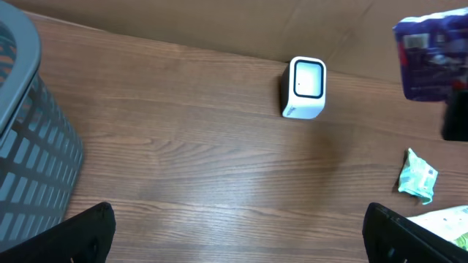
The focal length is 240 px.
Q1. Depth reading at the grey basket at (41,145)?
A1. about 28.5 centimetres

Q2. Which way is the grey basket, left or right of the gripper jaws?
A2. left

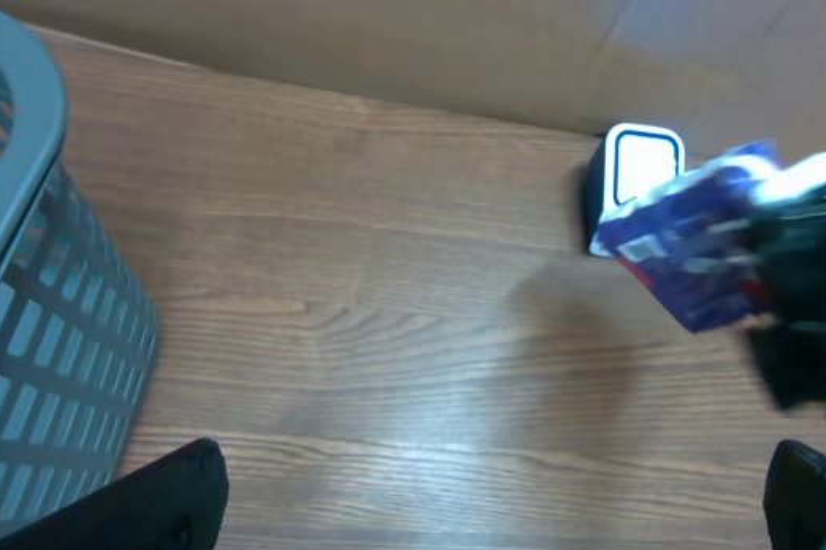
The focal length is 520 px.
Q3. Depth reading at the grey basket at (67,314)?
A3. about 28.5 centimetres

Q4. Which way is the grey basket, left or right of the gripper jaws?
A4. left

